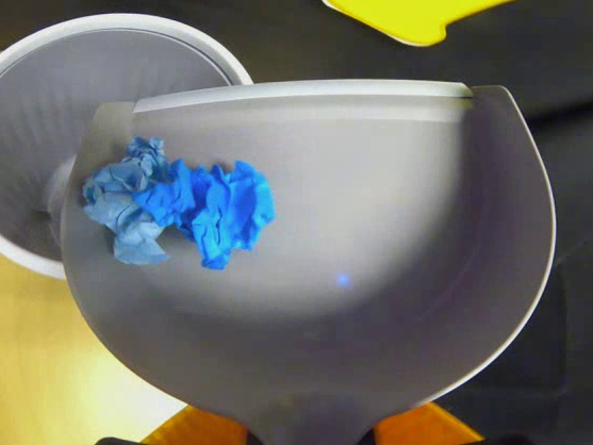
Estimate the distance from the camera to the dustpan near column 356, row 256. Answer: 14.3 cm
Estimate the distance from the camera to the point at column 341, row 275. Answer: 14.2 cm
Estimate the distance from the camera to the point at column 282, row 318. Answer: 13.7 cm
